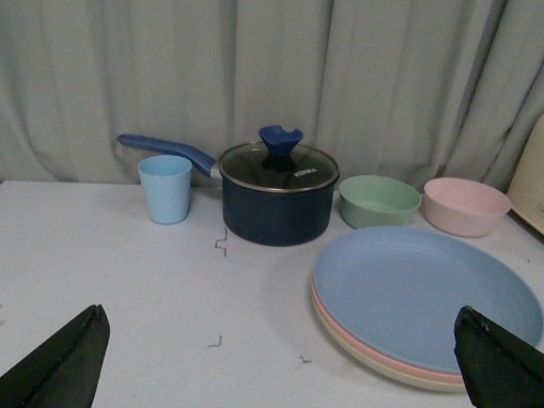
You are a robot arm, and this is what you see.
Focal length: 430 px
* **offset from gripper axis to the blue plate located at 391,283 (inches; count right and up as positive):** (7.0, -9.7)
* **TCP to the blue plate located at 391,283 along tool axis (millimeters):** 318
